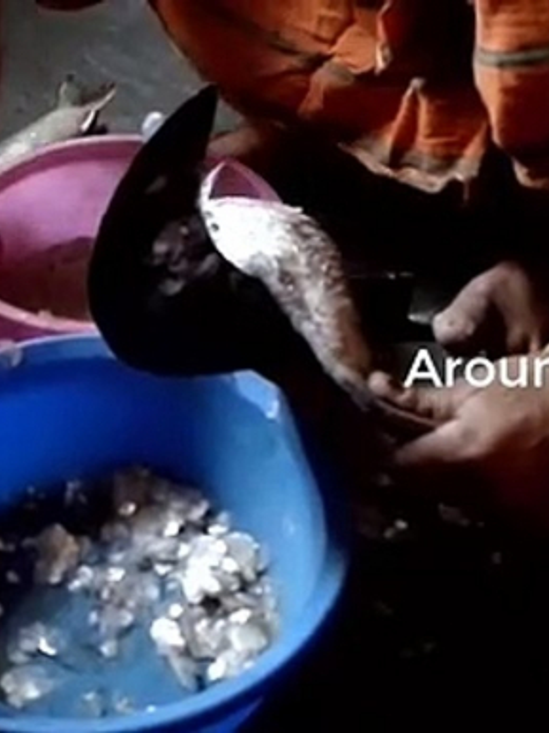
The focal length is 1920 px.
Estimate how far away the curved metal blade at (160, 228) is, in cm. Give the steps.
Edges: (186, 99), (268, 366)
Physical size: about 17.0 cm
Size in pixels = sqrt((268 - 186)^2 + (366 - 99)^2) = 279 px
Depth = focal length * physical size / size in pixels = 1920 * 17.0 / 279 = 117.0 cm
